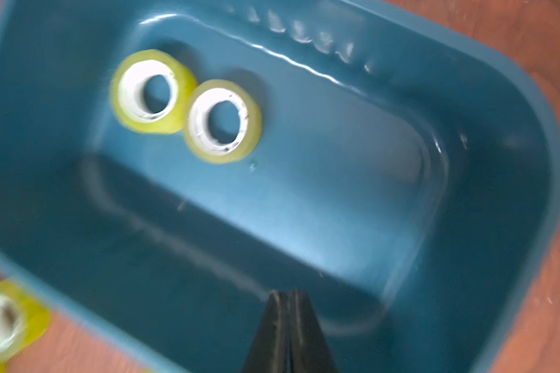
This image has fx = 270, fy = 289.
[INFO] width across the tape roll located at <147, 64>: 4.7 cm
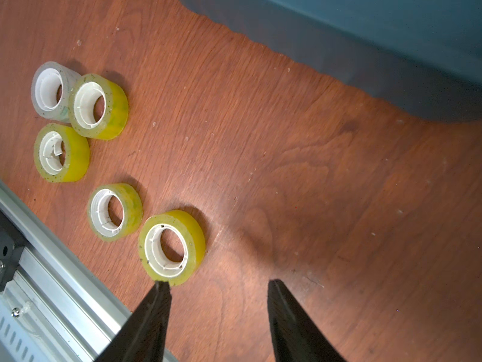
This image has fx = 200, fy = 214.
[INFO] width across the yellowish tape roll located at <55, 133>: 5.0 cm
